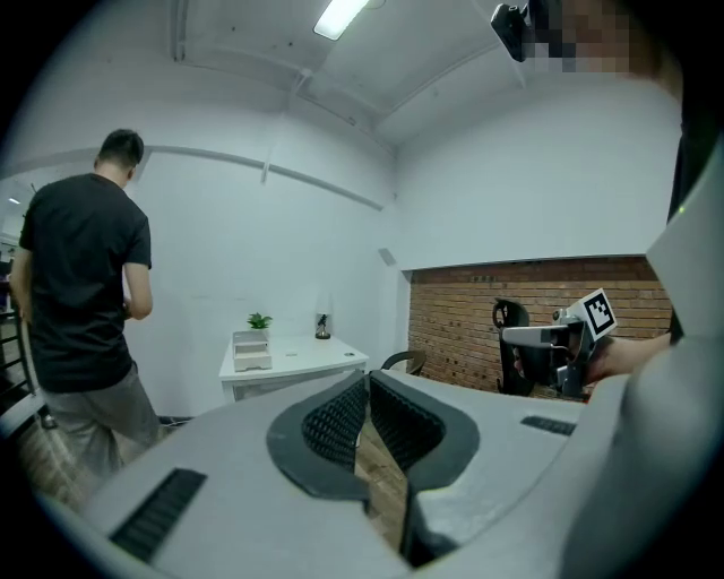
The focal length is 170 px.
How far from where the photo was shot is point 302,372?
2.561 feet

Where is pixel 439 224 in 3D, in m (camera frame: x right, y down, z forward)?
(0.737, -0.622, 1.536)

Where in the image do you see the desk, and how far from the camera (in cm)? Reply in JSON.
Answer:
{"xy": [287, 359], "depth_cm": 87.8}

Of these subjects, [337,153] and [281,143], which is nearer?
[281,143]

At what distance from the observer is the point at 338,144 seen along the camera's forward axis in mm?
1514

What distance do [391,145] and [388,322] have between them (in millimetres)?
2365

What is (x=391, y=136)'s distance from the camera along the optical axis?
5.971 ft

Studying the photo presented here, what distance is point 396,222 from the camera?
1954 mm

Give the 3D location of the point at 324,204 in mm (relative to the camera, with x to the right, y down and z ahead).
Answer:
(-379, -799, 1508)

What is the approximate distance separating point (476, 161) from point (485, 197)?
408 millimetres

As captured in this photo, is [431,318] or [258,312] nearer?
[258,312]

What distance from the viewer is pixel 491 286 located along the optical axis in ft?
4.099

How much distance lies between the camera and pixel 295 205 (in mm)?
1352

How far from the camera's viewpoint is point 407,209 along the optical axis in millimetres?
1849

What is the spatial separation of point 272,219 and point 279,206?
141mm

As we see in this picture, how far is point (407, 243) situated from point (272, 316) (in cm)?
152.4

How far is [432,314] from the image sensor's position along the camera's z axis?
1.709 metres

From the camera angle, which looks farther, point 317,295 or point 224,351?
point 317,295
